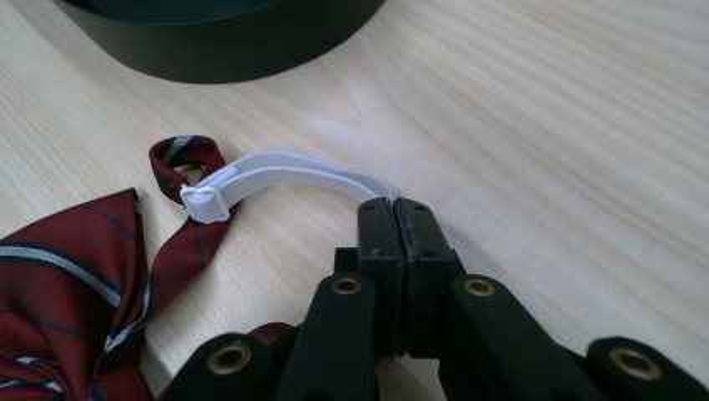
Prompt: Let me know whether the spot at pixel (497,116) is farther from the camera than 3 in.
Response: yep

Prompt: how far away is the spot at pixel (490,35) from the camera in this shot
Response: 14.3 cm.

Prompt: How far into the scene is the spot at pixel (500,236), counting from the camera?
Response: Roughly 11.4 cm from the viewpoint.

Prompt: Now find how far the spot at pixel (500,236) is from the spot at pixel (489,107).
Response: I'd say 4.8 cm.

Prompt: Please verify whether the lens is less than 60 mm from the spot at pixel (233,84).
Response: nope

